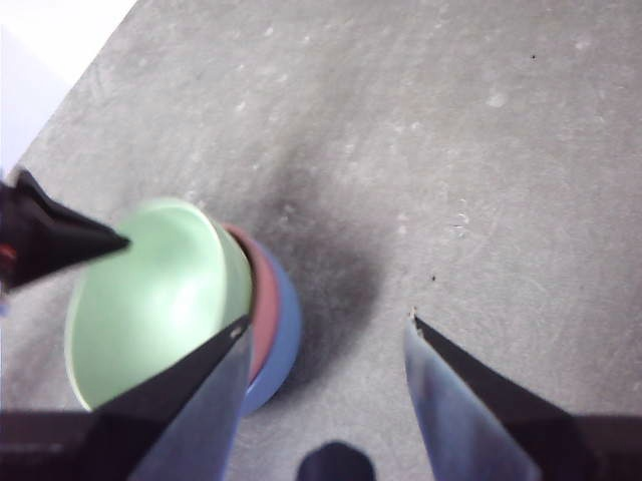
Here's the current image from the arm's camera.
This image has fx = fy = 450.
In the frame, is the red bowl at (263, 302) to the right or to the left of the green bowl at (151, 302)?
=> Right
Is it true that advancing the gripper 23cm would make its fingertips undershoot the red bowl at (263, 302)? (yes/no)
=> No
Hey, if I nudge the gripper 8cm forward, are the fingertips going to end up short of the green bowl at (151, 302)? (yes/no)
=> Yes
